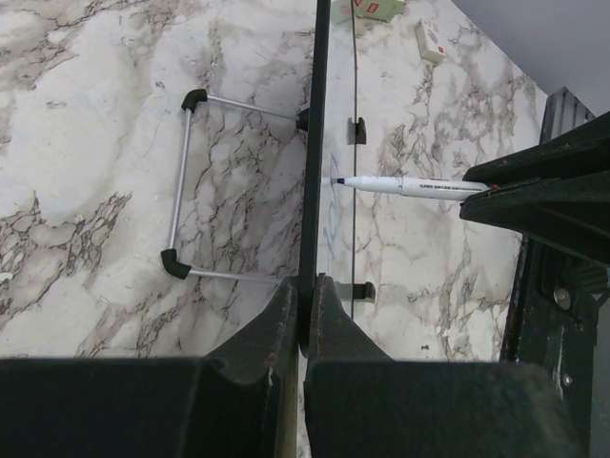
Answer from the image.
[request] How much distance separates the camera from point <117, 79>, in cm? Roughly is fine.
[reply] 33 cm
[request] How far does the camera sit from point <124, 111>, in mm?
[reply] 328 mm
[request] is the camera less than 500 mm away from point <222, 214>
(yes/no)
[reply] yes
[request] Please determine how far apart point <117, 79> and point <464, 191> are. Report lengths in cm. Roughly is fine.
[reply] 28 cm
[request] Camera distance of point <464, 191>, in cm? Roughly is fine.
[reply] 20 cm
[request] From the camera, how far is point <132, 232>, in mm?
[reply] 300 mm
